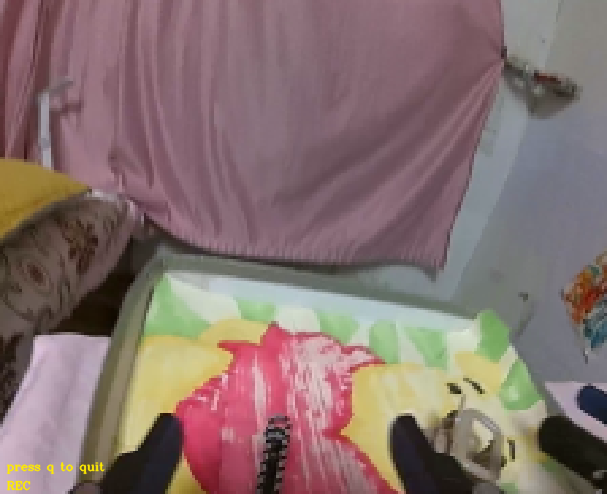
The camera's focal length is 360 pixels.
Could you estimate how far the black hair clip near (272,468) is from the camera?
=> 16.0 centimeters
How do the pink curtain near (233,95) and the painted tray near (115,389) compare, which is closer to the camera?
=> the painted tray
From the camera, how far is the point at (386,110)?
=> 116.1 centimeters
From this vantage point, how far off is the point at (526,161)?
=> 125.2 centimeters
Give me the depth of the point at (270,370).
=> 23.7 centimeters
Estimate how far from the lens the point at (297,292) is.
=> 32.5 centimeters
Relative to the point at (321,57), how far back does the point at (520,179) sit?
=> 21.5 centimeters
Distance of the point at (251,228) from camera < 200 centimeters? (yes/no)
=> yes
